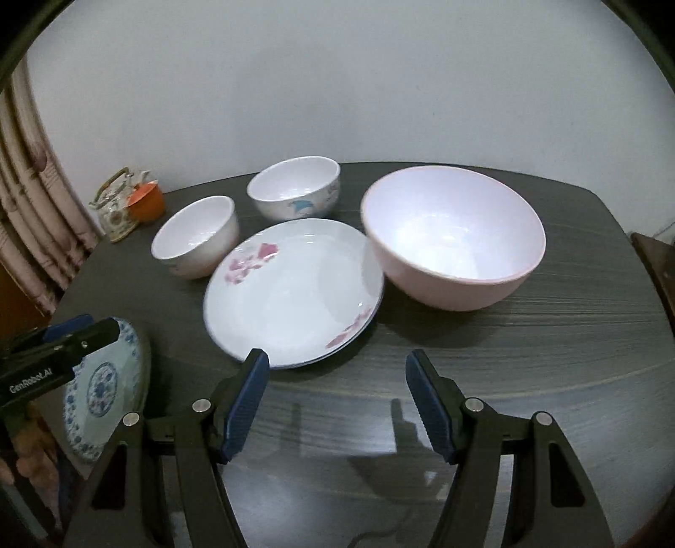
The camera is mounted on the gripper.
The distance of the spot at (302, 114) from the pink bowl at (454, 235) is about 322 mm.
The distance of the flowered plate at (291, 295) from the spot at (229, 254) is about 90 mm.
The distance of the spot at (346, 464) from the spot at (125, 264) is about 472 mm.
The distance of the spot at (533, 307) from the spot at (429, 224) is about 139 mm.
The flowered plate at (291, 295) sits 249 mm from the camera.
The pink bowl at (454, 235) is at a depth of 243 mm.
